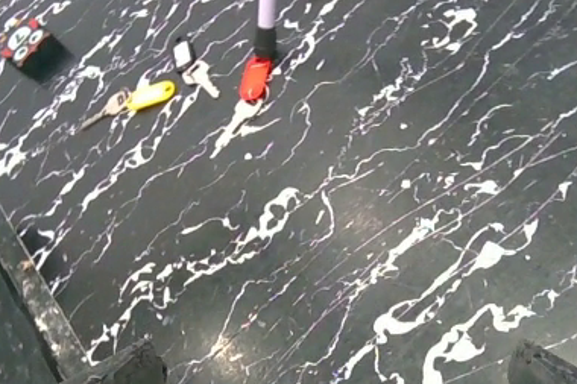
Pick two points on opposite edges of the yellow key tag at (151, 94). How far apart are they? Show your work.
True size ≈ 4.9 cm
Opposite edges: (127, 103), (176, 86)
Apparent size = √((176 - 127)² + (103 - 86)²) = 52 px
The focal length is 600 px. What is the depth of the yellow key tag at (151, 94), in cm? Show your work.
Distance from the camera = focal length · true size / apparent size = 600 · 4.9 / 52 = 56.5 cm
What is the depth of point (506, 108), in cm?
40.5
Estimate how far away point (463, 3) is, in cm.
45.4
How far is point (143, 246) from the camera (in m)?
0.476
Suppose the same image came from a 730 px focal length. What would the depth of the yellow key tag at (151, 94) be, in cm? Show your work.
Distance from the camera = focal length · true size / apparent size = 730 · 4.9 / 52 = 68.8 cm
